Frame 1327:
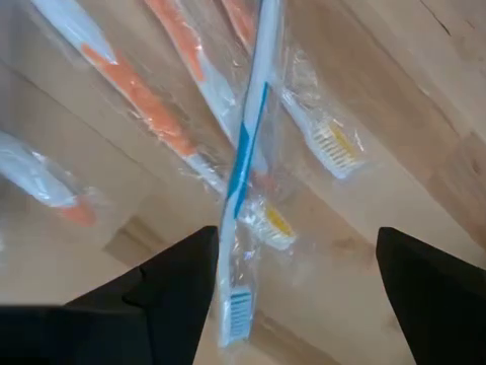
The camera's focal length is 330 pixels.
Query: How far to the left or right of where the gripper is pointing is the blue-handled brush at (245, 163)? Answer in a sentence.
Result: That's 2.0cm to the left.
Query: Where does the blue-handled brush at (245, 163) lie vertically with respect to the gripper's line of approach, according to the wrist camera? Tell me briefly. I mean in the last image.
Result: Looks like 1.4cm up.
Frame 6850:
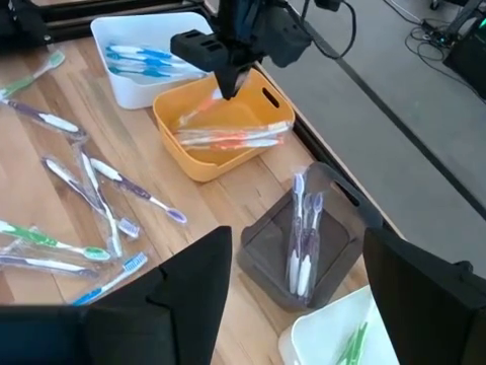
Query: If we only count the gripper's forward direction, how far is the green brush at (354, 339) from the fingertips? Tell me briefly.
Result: 22.3cm more.
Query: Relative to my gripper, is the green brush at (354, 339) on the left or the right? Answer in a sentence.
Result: Pretty sure it's right.
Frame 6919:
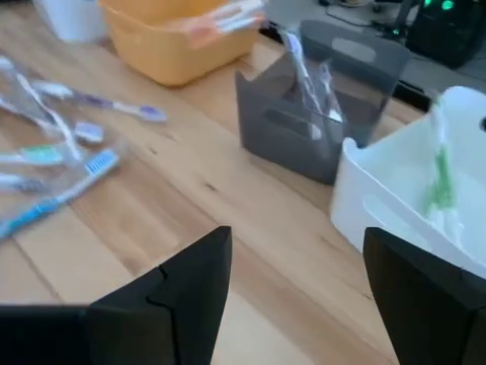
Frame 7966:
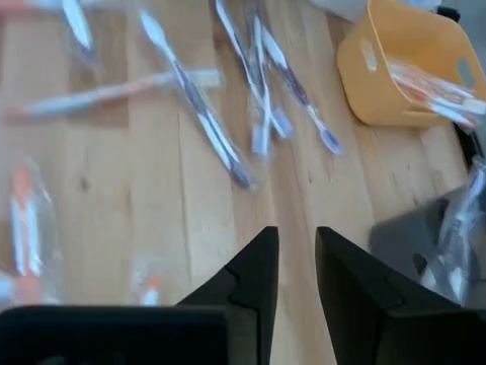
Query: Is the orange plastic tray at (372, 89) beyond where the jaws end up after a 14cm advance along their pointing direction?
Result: Yes.
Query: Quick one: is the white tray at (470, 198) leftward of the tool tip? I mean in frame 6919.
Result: No.
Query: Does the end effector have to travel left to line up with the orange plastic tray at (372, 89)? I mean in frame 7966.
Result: No.
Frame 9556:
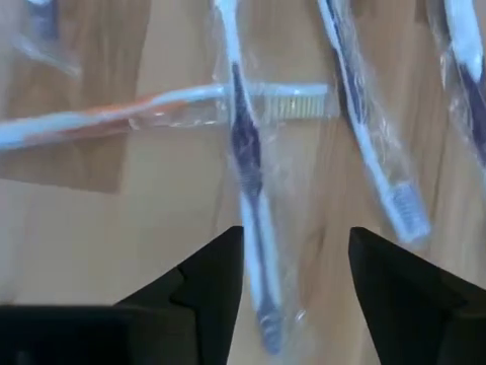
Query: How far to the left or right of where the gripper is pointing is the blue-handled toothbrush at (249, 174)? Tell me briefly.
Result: From here, 1.9cm to the left.
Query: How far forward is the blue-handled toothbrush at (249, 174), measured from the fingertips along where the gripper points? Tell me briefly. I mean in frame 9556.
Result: Looks like 4.6cm.
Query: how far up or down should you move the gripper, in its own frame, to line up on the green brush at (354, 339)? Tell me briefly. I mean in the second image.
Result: 27.5cm down.
